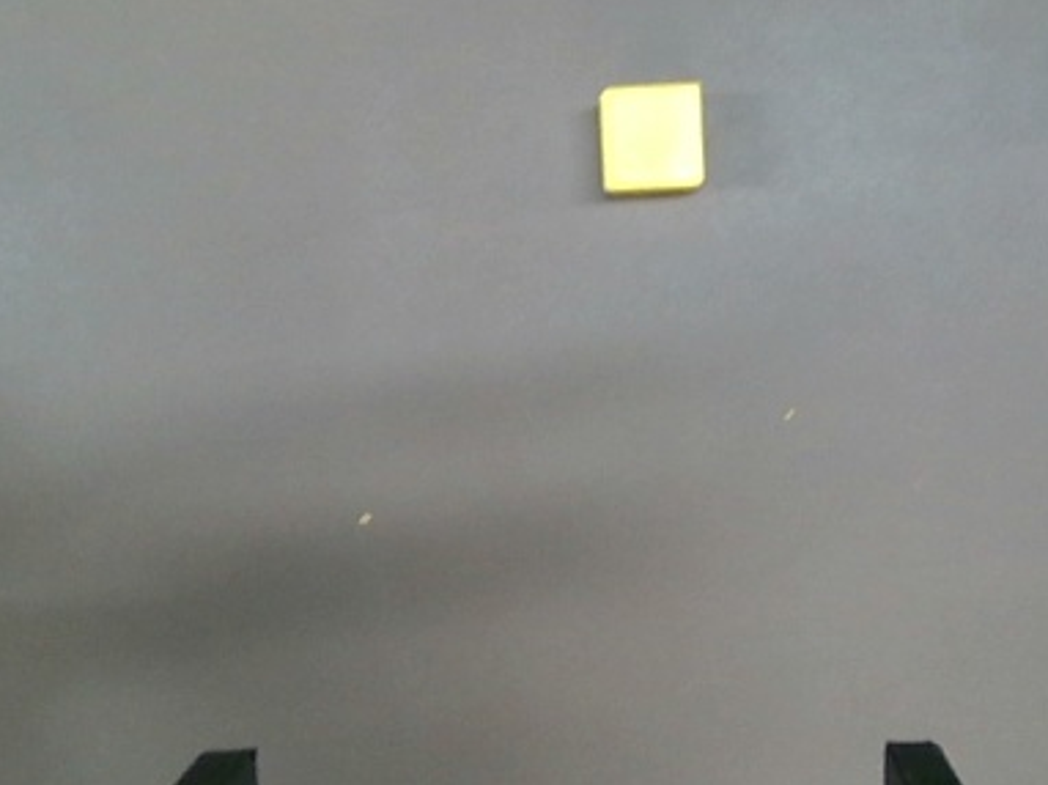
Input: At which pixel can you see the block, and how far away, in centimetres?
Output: (651, 138), 51.8 centimetres
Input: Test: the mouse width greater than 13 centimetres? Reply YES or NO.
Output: I can't tell, because I don't see any mouse.
